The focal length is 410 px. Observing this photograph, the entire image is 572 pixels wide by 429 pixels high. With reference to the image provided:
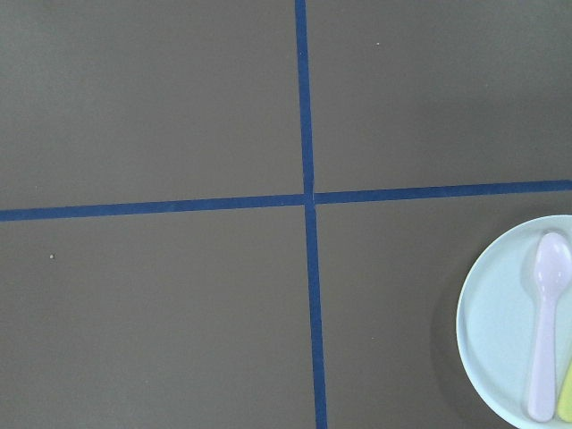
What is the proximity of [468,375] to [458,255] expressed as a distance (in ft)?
0.344

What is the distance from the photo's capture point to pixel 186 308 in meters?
0.372

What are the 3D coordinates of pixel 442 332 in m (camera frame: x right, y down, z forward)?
(0.140, 0.104, 0.370)

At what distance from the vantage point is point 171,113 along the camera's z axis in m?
0.379

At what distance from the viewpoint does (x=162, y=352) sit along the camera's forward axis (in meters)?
0.371

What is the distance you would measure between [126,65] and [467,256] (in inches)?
14.01

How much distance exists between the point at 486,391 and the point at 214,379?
23.8 cm

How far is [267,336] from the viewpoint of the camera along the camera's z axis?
14.59 inches

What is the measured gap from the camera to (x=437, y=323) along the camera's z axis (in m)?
0.371

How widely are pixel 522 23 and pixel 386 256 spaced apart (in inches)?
9.78

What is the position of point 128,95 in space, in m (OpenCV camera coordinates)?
(-0.145, -0.111, 0.380)

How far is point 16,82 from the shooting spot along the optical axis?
0.381 metres

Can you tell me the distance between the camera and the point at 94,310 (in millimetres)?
373

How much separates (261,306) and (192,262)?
0.073 meters

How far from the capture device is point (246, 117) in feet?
1.242

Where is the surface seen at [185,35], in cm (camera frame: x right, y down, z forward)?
(-9.3, -16.7, 38.2)

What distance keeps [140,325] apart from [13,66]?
0.267 metres

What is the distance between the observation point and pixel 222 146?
1.239ft
